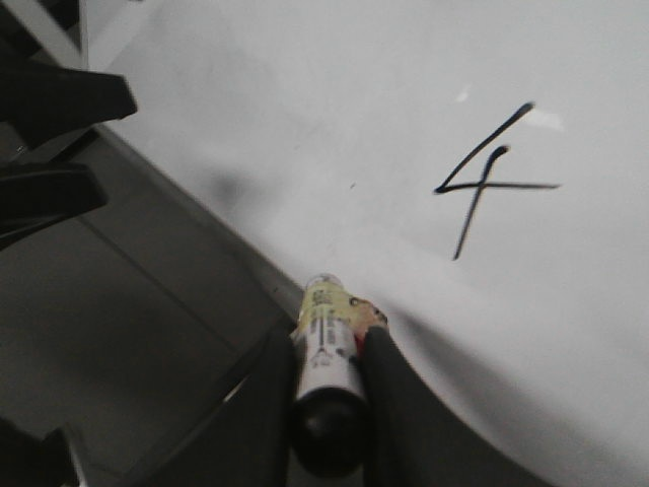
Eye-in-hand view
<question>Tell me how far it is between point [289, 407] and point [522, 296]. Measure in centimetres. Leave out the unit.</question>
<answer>14.9</answer>
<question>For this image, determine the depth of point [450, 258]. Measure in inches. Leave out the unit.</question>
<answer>9.3</answer>
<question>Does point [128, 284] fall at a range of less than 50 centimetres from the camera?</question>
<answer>No.</answer>
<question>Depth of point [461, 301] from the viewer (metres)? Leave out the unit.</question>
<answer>0.235</answer>
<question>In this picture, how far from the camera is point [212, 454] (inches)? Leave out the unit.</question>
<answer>2.7</answer>
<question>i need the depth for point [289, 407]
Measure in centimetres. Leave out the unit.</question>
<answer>8.7</answer>
